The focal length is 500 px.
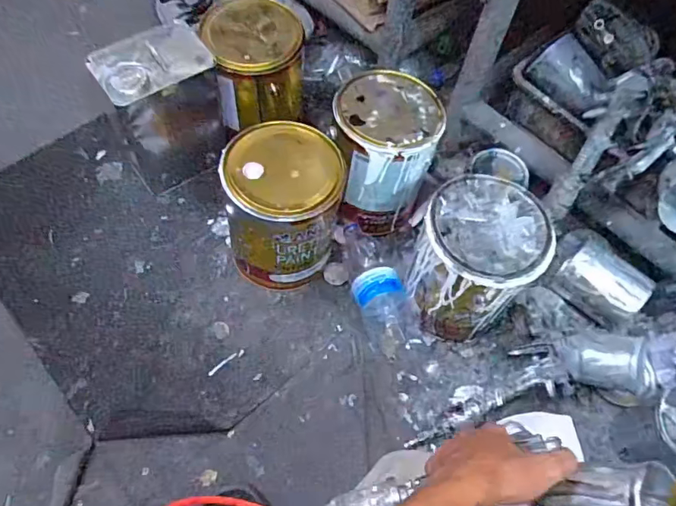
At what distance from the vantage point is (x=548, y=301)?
795 mm

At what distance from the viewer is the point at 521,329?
790mm

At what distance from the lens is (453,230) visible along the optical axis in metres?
0.625

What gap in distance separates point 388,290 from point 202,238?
31.6cm

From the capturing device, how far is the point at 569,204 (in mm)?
713

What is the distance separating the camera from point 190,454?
0.675 metres

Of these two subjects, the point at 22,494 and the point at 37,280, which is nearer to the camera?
the point at 22,494

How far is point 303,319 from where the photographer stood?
77.1 centimetres

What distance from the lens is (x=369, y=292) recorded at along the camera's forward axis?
2.416ft

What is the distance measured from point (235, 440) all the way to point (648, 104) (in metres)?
0.696

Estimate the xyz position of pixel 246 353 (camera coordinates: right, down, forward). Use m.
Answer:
(-0.133, 0.147, 0.736)

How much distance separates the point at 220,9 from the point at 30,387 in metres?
0.626

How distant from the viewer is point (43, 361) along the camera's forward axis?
2.333 feet

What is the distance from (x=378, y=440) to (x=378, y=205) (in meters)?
0.347

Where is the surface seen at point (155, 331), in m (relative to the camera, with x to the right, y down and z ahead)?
(-0.273, 0.118, 0.754)

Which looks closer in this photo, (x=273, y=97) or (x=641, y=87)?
(x=641, y=87)

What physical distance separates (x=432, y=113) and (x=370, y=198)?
0.154 m

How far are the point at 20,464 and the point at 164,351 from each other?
219mm

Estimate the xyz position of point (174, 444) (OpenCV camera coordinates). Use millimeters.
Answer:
(-221, 260, 681)

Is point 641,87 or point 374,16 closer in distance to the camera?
point 641,87

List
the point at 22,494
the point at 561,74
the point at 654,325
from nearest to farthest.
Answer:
1. the point at 22,494
2. the point at 561,74
3. the point at 654,325

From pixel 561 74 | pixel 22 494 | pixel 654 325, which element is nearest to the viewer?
pixel 22 494

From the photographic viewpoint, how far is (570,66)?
2.330 ft
